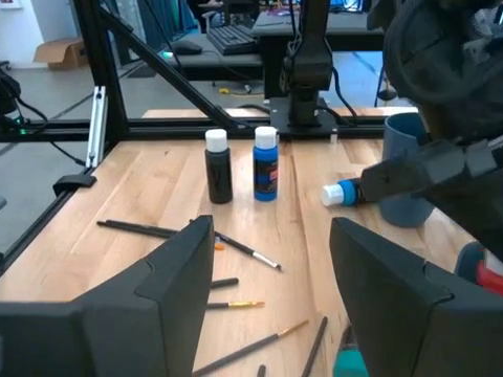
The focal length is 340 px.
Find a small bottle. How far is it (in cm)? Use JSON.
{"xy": [217, 153], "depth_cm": 43.2}
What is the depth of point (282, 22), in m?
1.003
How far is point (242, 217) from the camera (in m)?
0.443
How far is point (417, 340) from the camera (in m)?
0.063
